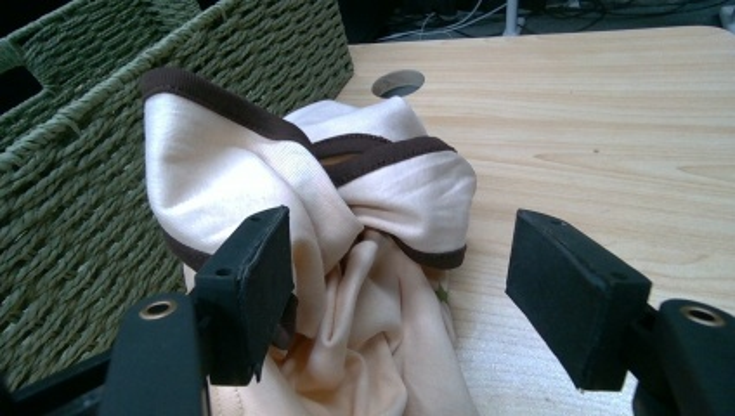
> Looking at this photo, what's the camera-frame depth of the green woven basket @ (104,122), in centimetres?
The green woven basket @ (104,122) lies at roughly 17.8 cm from the camera.
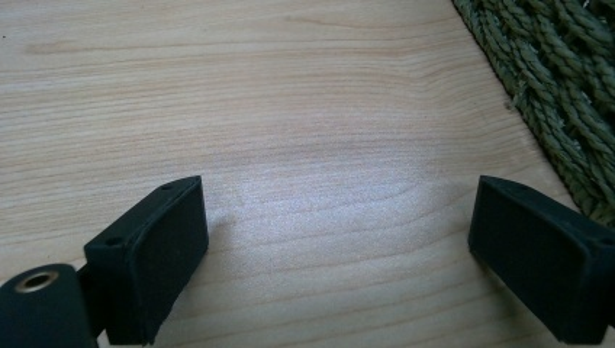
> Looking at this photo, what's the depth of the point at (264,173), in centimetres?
The point at (264,173) lies at roughly 14.0 cm from the camera.
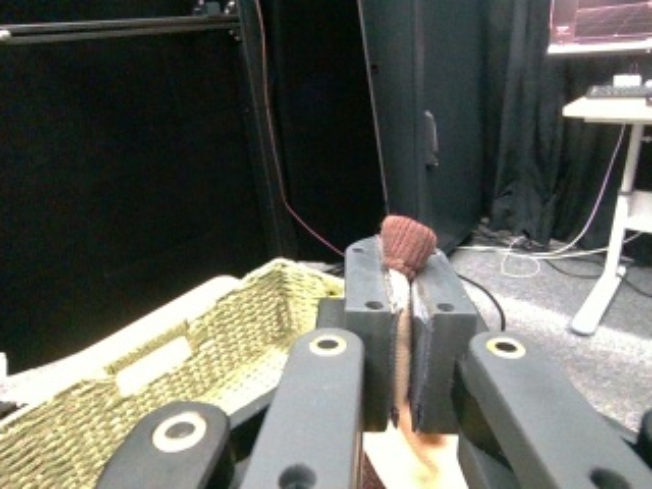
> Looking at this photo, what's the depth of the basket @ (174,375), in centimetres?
The basket @ (174,375) lies at roughly 48.8 cm from the camera.
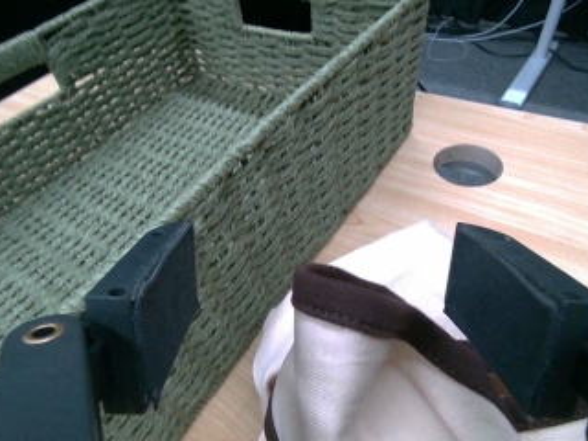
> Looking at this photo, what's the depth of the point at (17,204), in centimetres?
The point at (17,204) lies at roughly 33.4 cm from the camera.
